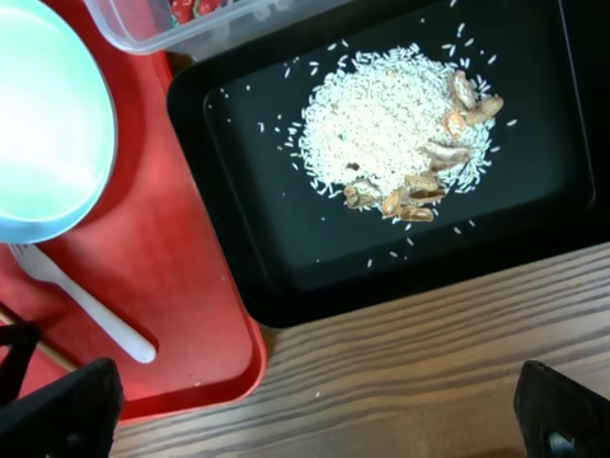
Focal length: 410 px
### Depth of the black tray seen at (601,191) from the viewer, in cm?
Maybe 27.3 cm.

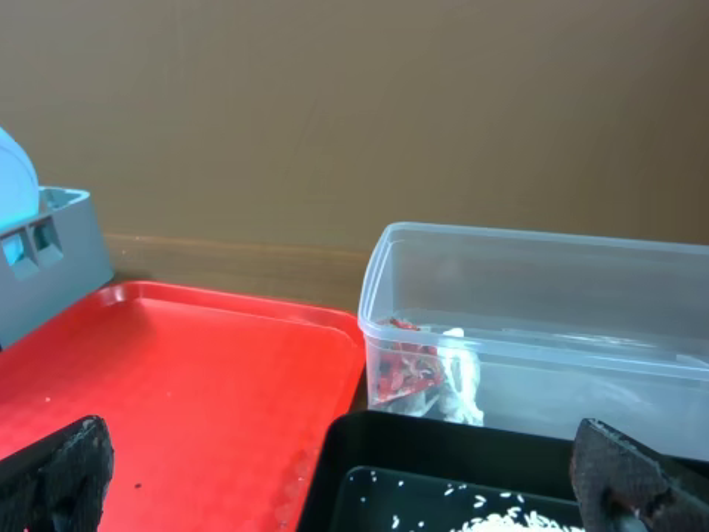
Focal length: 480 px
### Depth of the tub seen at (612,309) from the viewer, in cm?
Maybe 43.2 cm.

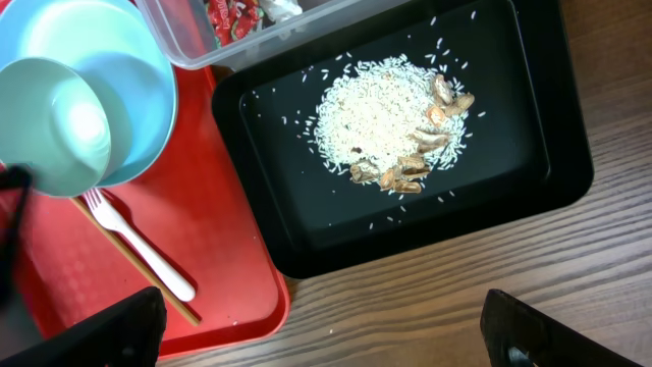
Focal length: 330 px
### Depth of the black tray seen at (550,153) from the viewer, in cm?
Maybe 28.2 cm.

